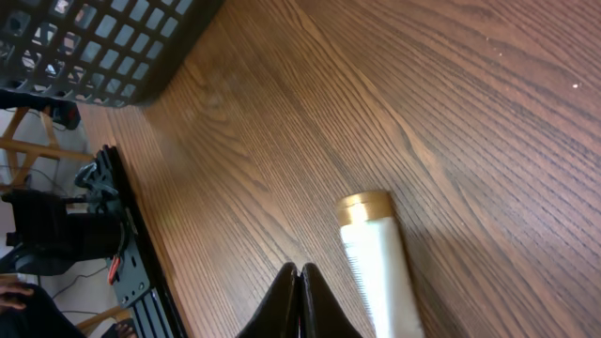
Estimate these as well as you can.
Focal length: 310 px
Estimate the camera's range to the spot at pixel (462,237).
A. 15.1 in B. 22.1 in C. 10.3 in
C. 10.3 in
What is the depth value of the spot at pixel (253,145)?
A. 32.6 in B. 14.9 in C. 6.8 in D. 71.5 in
B. 14.9 in
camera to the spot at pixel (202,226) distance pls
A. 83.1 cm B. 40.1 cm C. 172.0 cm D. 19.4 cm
B. 40.1 cm
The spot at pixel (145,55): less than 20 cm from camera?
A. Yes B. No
B. No
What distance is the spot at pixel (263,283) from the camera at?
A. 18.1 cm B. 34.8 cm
B. 34.8 cm
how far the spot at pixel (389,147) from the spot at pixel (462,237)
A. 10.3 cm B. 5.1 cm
A. 10.3 cm
